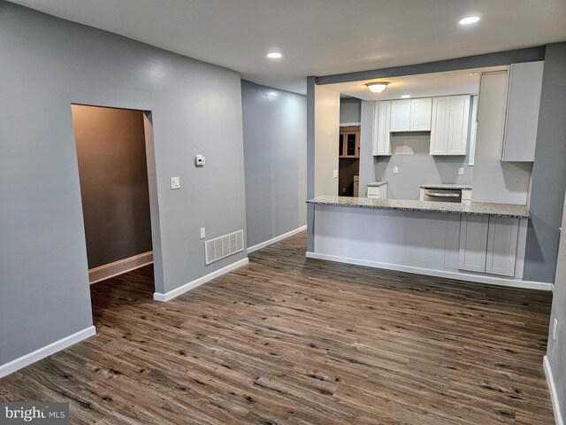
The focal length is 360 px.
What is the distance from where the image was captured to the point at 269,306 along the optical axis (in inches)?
144

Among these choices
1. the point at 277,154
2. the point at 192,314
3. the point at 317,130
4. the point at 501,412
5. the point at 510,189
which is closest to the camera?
the point at 501,412

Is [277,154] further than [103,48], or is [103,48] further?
[277,154]

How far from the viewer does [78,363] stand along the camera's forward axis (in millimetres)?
2682

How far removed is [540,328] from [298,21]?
10.8 feet

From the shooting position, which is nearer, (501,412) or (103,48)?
(501,412)

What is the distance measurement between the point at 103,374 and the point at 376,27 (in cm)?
336

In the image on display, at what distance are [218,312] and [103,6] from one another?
2693 mm

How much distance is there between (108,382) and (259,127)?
4063 millimetres

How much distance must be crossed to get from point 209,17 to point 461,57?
286cm

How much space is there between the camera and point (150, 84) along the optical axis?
11.3ft

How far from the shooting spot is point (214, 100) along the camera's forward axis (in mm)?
4246

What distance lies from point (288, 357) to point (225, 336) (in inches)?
24.8

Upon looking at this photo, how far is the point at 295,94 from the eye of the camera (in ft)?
21.1

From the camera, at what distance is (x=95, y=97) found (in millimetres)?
2971

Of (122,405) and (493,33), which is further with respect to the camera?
(493,33)

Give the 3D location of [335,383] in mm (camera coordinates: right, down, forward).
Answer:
(358, 1166, 2434)

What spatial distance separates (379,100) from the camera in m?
6.61

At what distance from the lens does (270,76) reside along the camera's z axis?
4.84 metres

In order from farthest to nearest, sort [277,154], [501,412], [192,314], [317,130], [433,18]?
[277,154], [317,130], [192,314], [433,18], [501,412]

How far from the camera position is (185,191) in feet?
12.9

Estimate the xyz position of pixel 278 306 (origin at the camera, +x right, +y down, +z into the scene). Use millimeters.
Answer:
(-50, 961, 3645)

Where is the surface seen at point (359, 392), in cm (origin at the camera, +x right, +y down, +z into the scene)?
(50, 118, 234)
